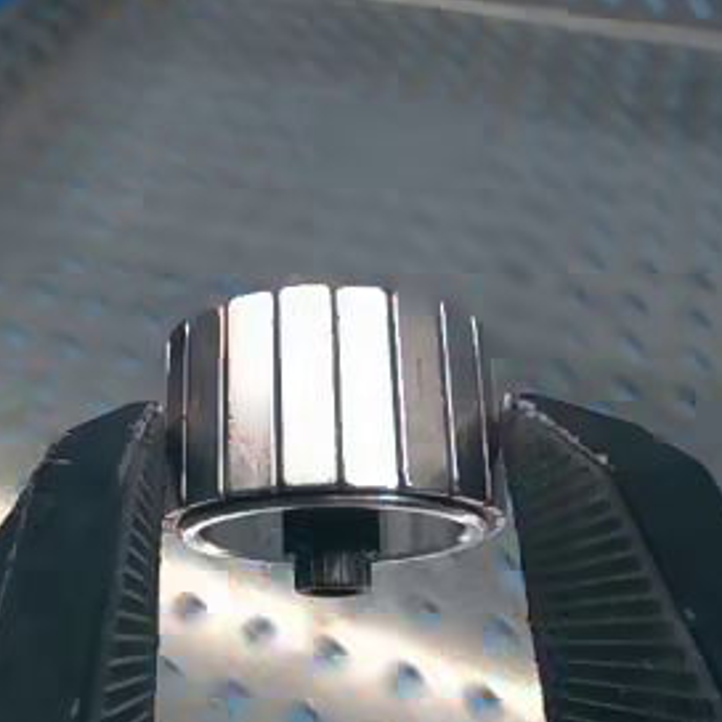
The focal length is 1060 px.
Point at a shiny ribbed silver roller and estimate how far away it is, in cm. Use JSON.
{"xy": [330, 407], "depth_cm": 9.7}
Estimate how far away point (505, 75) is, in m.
0.360
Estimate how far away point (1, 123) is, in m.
0.350
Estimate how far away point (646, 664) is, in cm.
6.8
